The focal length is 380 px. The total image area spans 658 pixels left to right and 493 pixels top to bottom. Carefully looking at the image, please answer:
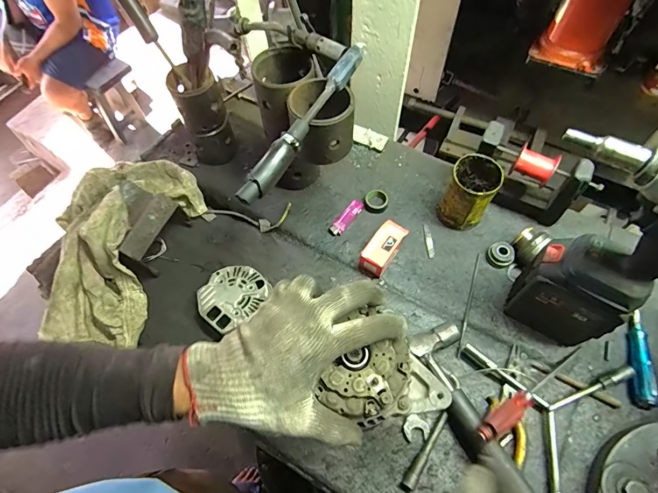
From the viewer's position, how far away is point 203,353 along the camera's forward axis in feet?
1.034

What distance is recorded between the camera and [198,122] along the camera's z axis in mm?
650

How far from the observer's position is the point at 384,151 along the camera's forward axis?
2.430ft

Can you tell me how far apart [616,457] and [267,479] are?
1.062 metres

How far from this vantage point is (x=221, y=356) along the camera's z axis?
1.012ft

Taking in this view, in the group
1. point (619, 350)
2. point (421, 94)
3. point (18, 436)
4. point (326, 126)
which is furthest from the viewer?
point (421, 94)

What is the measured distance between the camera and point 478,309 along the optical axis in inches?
23.18

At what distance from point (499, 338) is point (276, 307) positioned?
0.400m

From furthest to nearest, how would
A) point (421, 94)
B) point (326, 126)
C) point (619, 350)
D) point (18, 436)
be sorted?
point (421, 94) → point (619, 350) → point (326, 126) → point (18, 436)

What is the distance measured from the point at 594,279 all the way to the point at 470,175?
260mm

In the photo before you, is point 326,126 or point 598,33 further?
point 598,33

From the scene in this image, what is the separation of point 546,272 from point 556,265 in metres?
0.014

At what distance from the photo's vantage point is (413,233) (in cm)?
66.3

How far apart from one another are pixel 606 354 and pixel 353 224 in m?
0.431

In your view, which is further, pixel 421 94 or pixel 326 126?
pixel 421 94

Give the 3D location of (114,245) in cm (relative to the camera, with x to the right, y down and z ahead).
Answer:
(-32.8, -0.2, 57.7)

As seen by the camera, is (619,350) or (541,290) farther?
(619,350)

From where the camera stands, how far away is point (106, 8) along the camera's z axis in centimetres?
210.0

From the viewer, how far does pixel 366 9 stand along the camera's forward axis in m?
0.704

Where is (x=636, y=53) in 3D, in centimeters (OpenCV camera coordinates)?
(163.5, -102.7, 200.5)

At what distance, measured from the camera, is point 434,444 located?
19.65 inches

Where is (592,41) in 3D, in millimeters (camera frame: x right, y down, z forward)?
(464, -362, 664)

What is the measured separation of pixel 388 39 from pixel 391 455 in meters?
0.721
